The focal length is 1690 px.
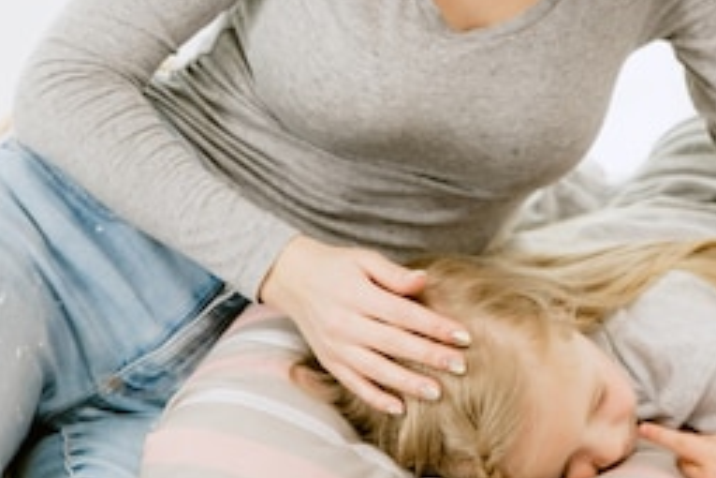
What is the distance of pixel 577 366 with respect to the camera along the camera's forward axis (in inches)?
50.9

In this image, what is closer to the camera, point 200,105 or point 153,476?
point 153,476

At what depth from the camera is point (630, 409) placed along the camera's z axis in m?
1.34

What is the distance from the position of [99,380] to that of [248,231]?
18 centimetres

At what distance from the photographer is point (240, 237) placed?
4.34 ft

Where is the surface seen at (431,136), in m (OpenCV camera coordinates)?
(0.06, -0.08, 1.39)

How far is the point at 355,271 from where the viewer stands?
1.28 metres

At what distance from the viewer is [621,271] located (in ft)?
4.89

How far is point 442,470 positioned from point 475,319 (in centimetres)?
12

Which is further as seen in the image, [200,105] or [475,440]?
[200,105]

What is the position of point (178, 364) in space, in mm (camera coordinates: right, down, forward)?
(-146, 102, 1413)

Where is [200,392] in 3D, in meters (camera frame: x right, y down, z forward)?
(-0.12, 0.11, 1.28)

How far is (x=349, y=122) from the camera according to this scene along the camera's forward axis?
139 centimetres

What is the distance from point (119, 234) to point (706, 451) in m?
0.51

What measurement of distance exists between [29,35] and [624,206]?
107 centimetres

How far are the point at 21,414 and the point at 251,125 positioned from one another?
314 mm

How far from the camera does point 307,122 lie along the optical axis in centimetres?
142

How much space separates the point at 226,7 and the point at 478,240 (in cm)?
31

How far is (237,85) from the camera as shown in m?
1.48

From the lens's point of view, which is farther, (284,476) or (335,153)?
(335,153)

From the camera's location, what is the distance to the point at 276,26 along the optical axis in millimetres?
1404
